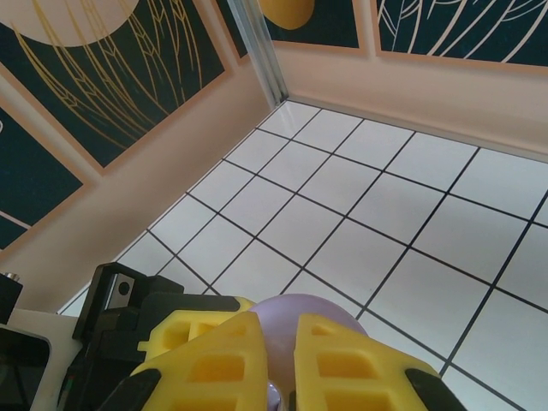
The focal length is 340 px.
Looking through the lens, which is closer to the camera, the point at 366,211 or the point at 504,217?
the point at 504,217

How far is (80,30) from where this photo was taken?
50.3 cm

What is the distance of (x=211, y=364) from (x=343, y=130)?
0.592m

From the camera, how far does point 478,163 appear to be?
47.5 cm

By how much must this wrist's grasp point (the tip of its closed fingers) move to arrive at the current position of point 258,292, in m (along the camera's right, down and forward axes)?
(-0.023, 0.080, 0.370)

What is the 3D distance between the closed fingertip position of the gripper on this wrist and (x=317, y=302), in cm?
2.3

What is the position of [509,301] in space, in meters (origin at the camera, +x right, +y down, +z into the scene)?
(0.250, 0.098, 0.355)

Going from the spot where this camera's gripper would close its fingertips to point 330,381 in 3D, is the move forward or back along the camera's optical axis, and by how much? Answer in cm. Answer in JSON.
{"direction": "back", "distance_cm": 3.4}

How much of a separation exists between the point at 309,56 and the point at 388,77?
172mm

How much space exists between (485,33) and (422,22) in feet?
0.271

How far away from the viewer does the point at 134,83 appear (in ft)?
1.910

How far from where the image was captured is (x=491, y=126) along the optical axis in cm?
49.3

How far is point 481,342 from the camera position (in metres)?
0.340

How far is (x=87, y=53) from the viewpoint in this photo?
1.705ft

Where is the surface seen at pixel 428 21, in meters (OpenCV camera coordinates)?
(0.209, -0.253, 0.452)

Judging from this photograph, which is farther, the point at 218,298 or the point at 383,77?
the point at 383,77

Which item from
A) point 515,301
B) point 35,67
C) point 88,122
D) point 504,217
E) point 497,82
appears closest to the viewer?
point 515,301

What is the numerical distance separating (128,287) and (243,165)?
50.8 cm

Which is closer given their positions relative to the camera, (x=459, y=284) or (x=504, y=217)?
(x=459, y=284)

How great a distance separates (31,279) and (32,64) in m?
0.352

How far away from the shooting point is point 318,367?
6.4 centimetres

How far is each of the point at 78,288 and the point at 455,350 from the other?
0.596 meters

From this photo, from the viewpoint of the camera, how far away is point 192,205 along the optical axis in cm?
62.6

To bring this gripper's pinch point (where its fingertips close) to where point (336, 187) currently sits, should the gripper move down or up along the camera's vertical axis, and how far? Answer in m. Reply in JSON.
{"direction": "up", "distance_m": 0.069}

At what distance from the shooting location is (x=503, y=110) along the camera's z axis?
1.529ft

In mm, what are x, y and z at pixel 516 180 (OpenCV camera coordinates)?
(319, -38, 440)

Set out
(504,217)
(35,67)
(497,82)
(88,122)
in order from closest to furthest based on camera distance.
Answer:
(504,217), (497,82), (35,67), (88,122)
